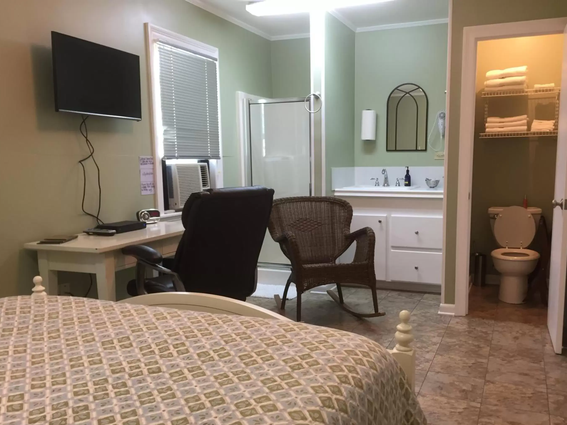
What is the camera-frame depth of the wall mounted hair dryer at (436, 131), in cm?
466.4
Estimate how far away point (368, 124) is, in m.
4.848
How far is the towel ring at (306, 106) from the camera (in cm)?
419.9
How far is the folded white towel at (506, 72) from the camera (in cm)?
392.8
